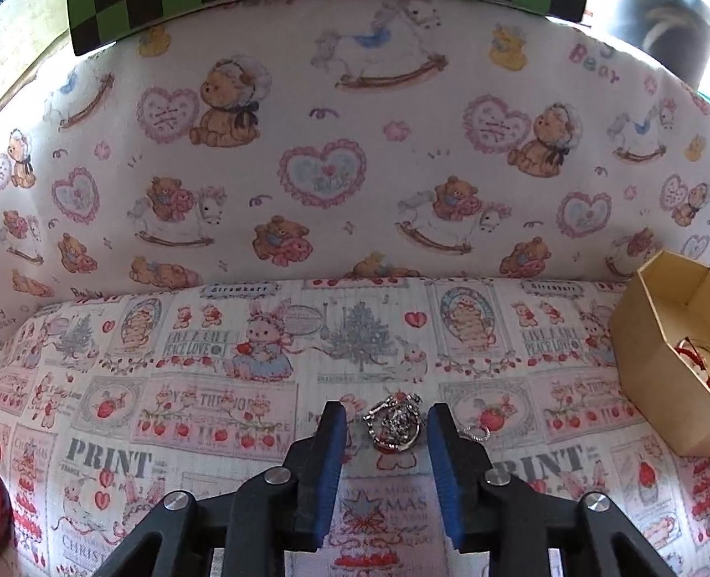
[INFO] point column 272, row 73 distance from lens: 10.5 centimeters
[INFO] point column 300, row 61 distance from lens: 10.3 centimeters
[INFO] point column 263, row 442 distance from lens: 11.6 centimeters
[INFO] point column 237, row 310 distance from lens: 16.2 centimeters
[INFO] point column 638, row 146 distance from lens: 11.5 centimeters
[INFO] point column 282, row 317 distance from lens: 16.1 centimeters
